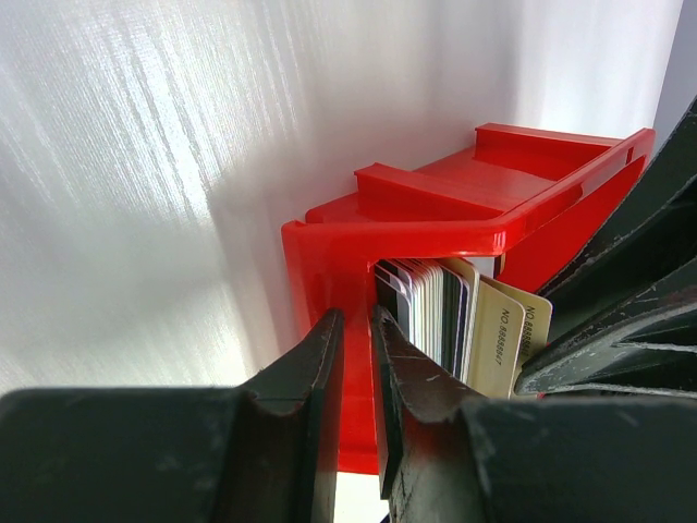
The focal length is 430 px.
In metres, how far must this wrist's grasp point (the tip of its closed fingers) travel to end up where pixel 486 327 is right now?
0.045

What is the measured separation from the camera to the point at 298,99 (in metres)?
0.151

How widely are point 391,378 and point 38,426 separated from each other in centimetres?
6.2

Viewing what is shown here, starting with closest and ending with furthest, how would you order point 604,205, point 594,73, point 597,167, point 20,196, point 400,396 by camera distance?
point 400,396, point 20,196, point 597,167, point 604,205, point 594,73

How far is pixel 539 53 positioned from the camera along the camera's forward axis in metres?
0.254

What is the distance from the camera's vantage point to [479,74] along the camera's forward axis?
220 millimetres

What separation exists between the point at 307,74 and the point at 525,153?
4.86 inches

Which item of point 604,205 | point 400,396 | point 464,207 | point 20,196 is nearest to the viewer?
point 400,396

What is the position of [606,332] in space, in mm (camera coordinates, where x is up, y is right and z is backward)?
(-23, 81, -135)

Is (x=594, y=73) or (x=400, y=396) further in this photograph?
(x=594, y=73)

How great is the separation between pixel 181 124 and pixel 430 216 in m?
0.088

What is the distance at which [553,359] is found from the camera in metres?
0.140

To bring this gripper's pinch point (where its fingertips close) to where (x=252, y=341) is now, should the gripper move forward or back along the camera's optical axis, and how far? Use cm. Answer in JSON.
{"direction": "forward", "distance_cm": 2.3}

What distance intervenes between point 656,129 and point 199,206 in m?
0.551

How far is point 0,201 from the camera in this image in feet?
0.336

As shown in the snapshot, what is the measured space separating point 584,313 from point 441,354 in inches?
2.15

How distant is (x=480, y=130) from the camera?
23.0 centimetres

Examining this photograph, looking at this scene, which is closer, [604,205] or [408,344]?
[408,344]

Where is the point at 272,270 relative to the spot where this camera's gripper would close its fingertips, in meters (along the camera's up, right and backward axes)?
(0.016, -0.033, -0.018)

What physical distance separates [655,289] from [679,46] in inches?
17.91

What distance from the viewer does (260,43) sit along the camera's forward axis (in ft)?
0.441

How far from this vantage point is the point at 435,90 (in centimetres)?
20.0

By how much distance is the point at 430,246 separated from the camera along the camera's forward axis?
0.413ft

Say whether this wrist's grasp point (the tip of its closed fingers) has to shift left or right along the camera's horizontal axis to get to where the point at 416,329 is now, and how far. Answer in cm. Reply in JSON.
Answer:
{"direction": "right", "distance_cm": 2.0}

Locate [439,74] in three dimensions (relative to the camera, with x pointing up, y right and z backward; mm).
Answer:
(88, 40, -199)

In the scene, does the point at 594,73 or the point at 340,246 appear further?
the point at 594,73

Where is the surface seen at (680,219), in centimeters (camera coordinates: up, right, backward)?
(1.4, 10.6, -13.7)
